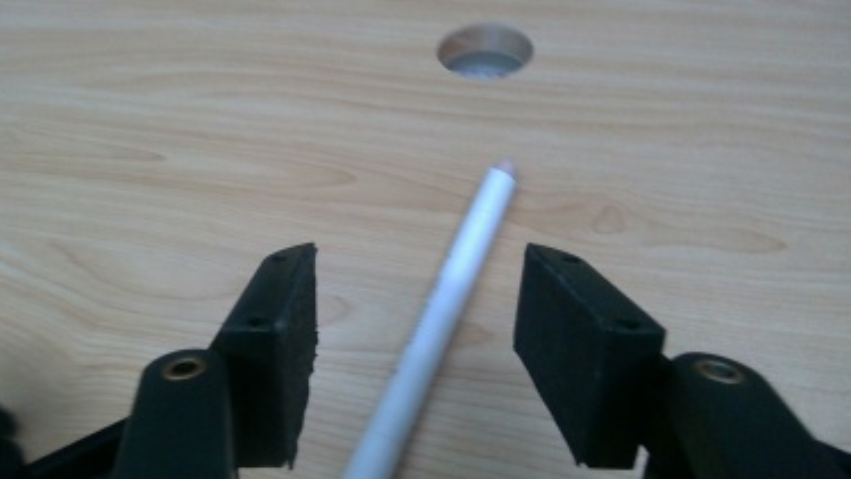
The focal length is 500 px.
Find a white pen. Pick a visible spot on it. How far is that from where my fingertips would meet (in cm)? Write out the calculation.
Where the fingertips would meet: pixel (408, 291), depth ≈ 11.2 cm
White pen: pixel (434, 332), depth ≈ 16.0 cm
Ahead = object depth - fingertip depth = 16.0 - 11.2 = 4.8 cm
Right of the fingertips ≈ 1.2 cm
Down from the fingertips ≈ 1.6 cm
Straight-line distance = sqrt(ahead^2 + right^2 + down^2) = sqrt(4.8^2 + 1.2^2 + 1.6^2) = 5.2 cm
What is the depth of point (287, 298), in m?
0.083
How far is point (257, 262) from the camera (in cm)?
19.7
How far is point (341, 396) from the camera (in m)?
0.162
